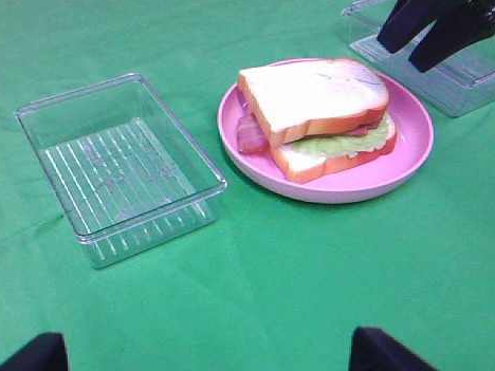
**how much further forward from the gripper tips to the orange crust at pixel (336, 125)
(Unit: mm)**
389 mm ahead.

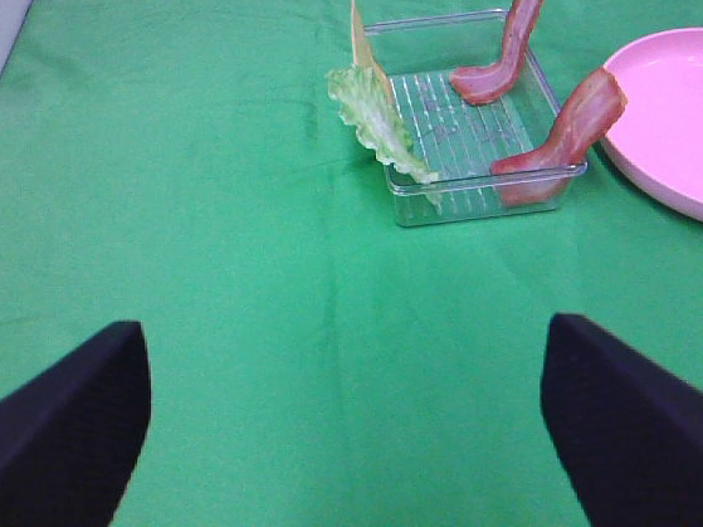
**how much further forward from the gripper tips to the tray at pixel (459, 137)
(Unit: mm)**
385 mm ahead.

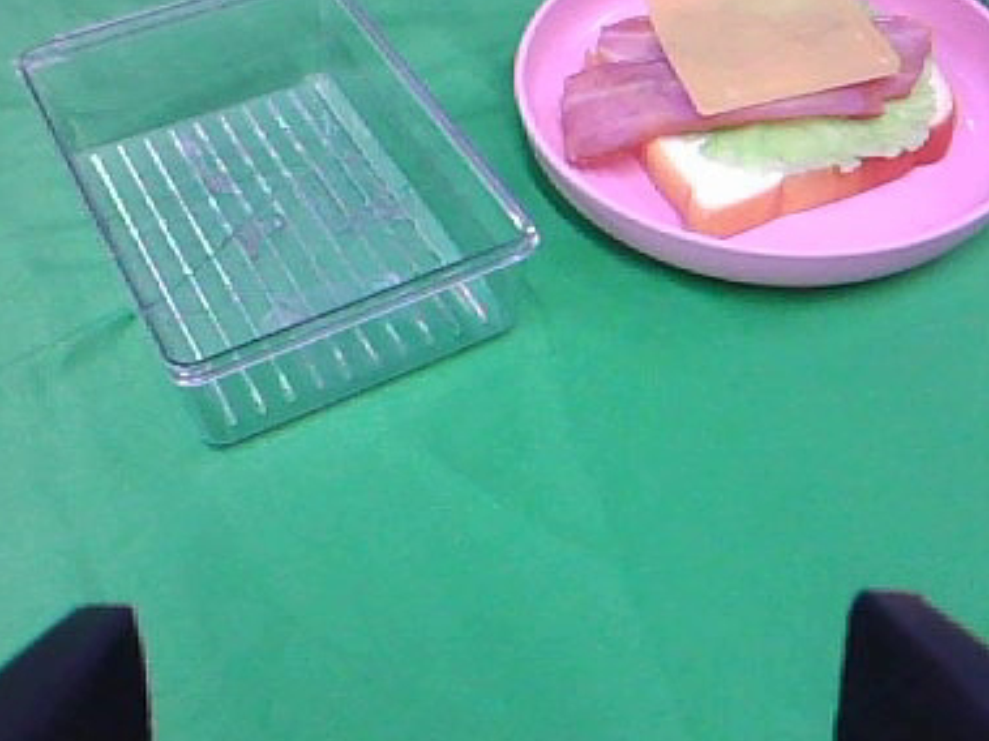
**how much further forward from the gripper tips to the orange crust at pixel (802, 191)
(Unit: mm)**
386 mm ahead.

